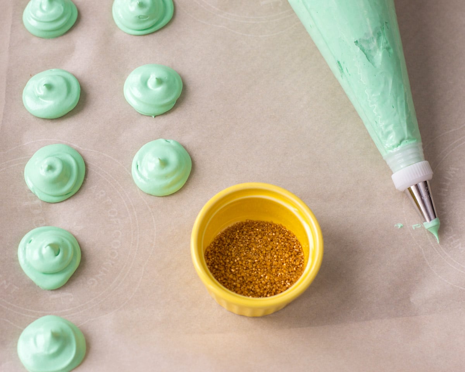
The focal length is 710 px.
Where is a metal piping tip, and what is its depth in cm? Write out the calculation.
Pixel: (424, 205)
Edge pixels: (416, 184), (438, 242)
Size in pixels = √((438 − 416)² + (242 − 184)²) = 62 px
Physical size ≈ 3.8 cm
Distance from the camera = focal length × physical size / size in pixels = 710 × 3.8 / 62 = 43.5 cm
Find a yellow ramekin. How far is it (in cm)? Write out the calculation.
Pixel: (263, 211)
Edge pixels: (255, 316), (256, 182)
Size in pixels = √((256 − 255)² + (316 − 182)²) = 134 px
Physical size ≈ 7.6 cm
Distance from the camera = focal length × physical size / size in pixels = 710 × 7.6 / 134 = 40.3 cm
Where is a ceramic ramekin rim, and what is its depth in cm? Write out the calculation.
Pixel: (259, 300)
Edge pixels: (190, 247), (321, 256)
Size in pixels = √((321 − 190)² + (256 − 247)²) = 131 px
Physical size ≈ 7.2 cm
Distance from the camera = focal length × physical size / size in pixels = 710 × 7.2 / 131 = 39.0 cm
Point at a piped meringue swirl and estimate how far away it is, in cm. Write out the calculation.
Pixel: (49, 256)
Edge pixels: (31, 229), (66, 281)
Size in pixels = √((66 − 31)² + (281 − 229)²) = 63 px
Physical size ≈ 3.7 cm
Distance from the camera = focal length × physical size / size in pixels = 710 × 3.7 / 63 = 41.7 cm
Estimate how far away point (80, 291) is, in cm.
42.2
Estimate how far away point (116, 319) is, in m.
0.418
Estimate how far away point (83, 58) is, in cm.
46.2
